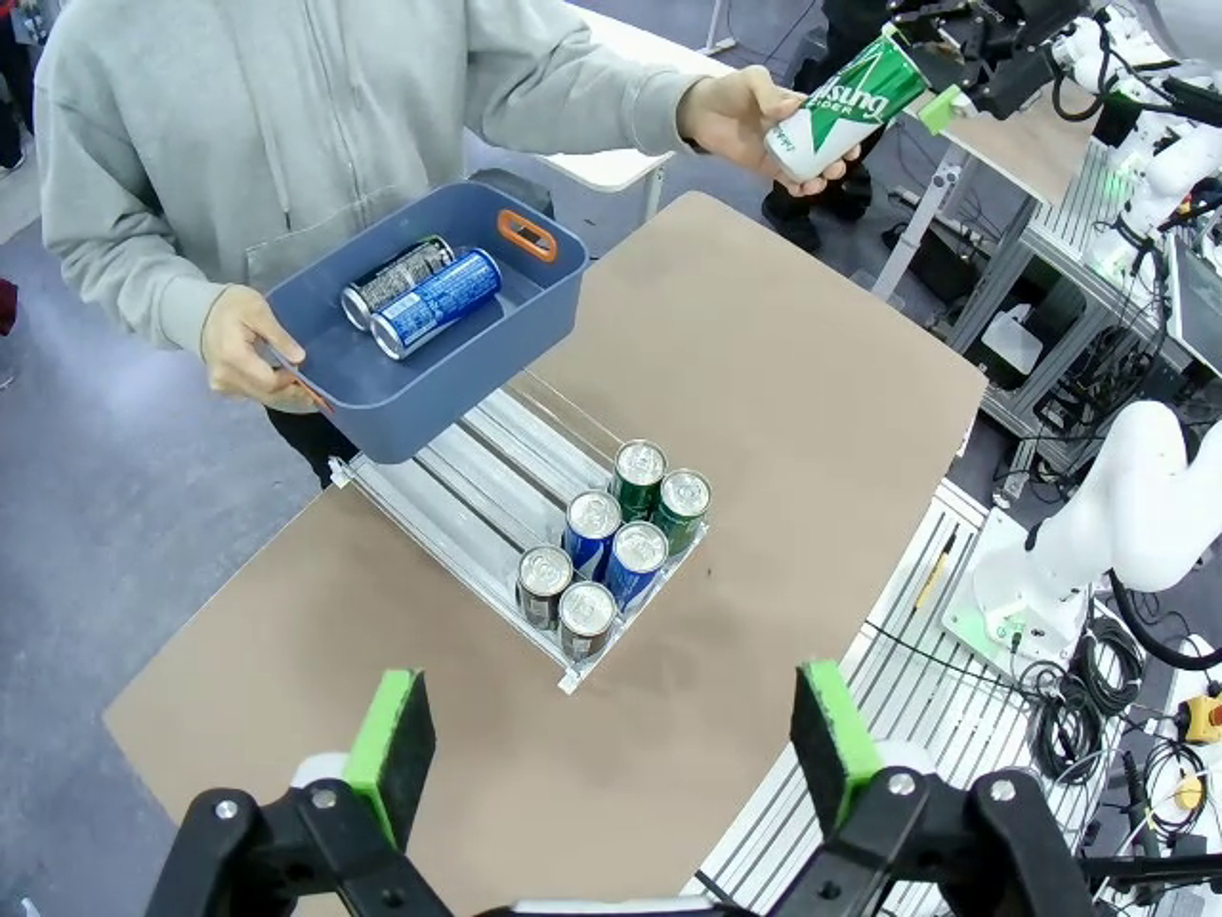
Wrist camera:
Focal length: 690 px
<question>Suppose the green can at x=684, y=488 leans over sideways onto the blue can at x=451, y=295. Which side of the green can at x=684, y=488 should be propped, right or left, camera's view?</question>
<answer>Left</answer>
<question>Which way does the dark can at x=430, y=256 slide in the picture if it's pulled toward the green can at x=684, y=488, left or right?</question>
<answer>Right</answer>
